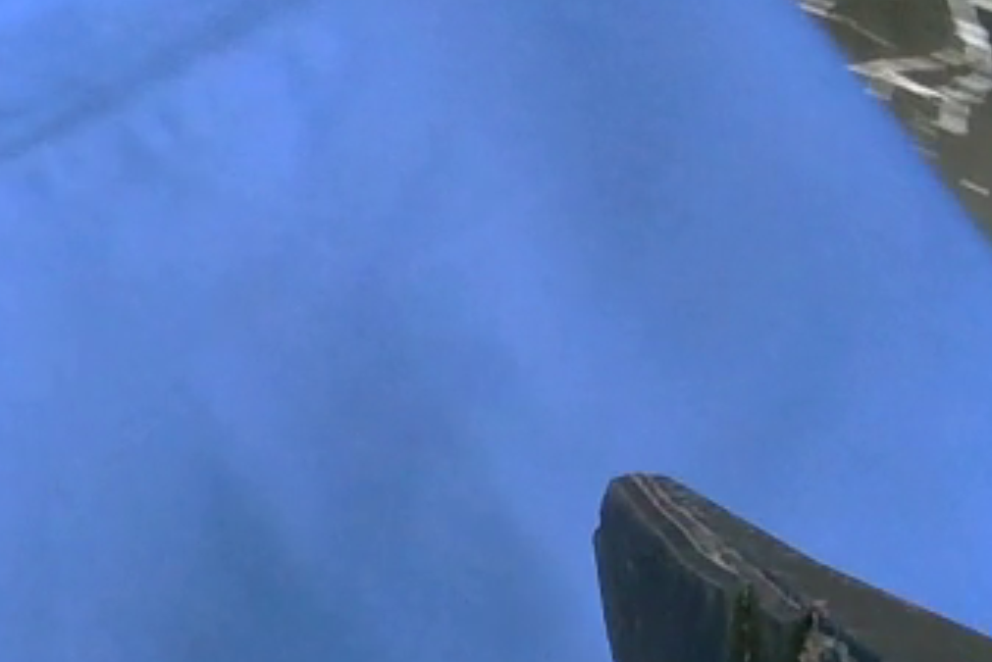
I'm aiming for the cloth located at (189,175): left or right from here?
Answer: Left for the cloth.
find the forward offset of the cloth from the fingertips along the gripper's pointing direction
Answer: Roughly 9.6cm.
